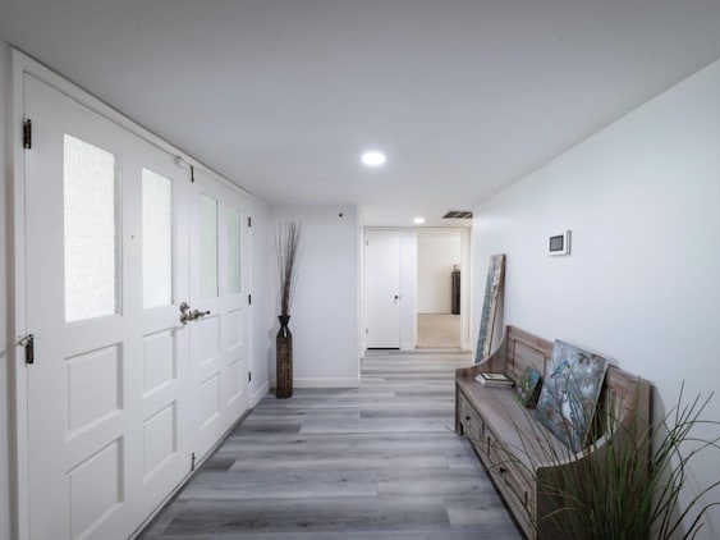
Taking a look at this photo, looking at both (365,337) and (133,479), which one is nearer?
(133,479)

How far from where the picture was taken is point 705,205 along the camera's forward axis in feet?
3.98

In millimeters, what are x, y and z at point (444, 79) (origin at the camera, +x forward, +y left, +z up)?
(1353, -339, 755)

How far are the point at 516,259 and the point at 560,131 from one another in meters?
1.35

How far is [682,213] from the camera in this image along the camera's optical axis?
130cm

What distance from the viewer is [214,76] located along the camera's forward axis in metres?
1.39

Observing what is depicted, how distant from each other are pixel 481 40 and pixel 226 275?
8.60 feet

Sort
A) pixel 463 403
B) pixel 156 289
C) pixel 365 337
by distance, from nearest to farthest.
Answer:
pixel 156 289, pixel 463 403, pixel 365 337

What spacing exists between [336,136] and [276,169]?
876mm

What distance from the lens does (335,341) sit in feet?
13.8

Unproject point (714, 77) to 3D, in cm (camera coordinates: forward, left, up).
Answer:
(118, -128, 70)

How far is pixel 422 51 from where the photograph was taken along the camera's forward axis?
118 cm

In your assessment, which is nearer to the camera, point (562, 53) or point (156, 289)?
point (562, 53)

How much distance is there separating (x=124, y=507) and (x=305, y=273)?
8.83ft

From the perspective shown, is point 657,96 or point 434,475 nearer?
point 657,96

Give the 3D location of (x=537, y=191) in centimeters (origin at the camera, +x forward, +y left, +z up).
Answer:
(253, -135, 59)

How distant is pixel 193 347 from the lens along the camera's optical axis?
2.48 metres

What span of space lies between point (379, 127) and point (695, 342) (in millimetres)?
1666

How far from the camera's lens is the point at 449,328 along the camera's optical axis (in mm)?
8187

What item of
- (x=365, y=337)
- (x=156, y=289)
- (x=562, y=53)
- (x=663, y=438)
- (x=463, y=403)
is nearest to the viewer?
(x=562, y=53)

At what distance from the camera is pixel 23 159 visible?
4.30ft

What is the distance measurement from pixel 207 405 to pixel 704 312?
298 centimetres

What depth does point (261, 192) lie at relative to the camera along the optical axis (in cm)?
351
